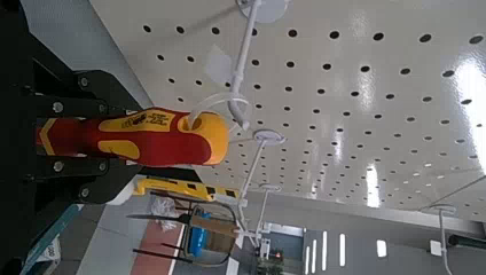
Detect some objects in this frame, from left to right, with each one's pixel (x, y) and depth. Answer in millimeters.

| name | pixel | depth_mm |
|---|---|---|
| clear plastic bag | [162, 206] | 2623 |
| chair | [210, 236] | 2327 |
| white perforated panel | [376, 103] | 223 |
| white metal hook | [443, 209] | 399 |

